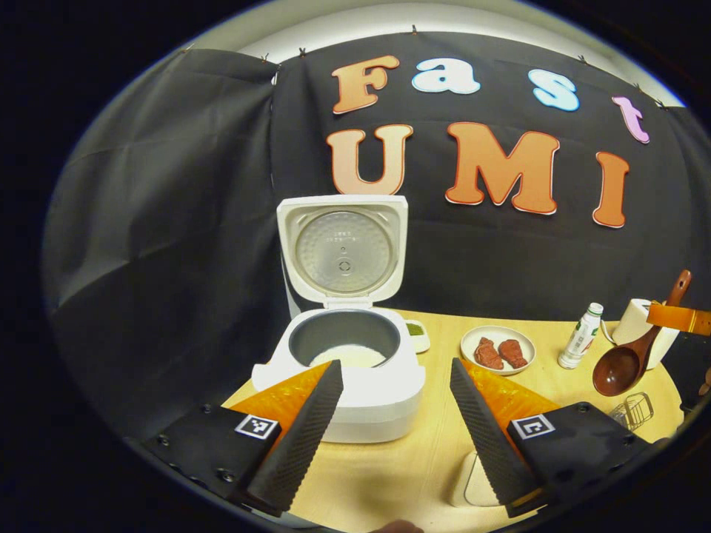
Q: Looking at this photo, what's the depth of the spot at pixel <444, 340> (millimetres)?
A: 578 millimetres
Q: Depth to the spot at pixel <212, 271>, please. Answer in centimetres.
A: 74 centimetres
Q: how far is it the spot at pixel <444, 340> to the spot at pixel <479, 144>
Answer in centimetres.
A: 66 centimetres
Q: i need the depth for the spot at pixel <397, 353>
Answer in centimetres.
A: 34 centimetres
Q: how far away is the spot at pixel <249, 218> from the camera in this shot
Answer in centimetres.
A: 89 centimetres
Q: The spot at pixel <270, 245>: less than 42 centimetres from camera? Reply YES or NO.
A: NO
